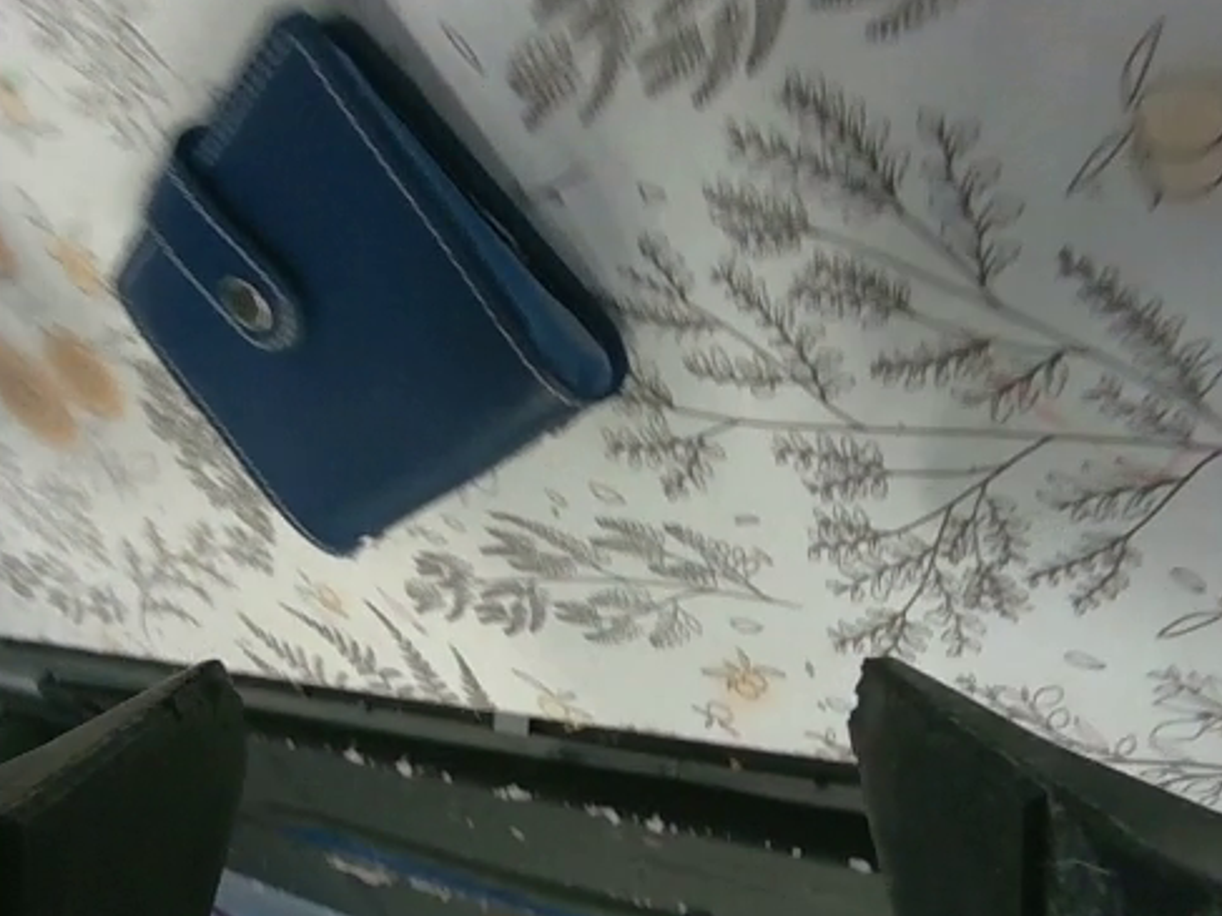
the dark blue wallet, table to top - 2.0 cm
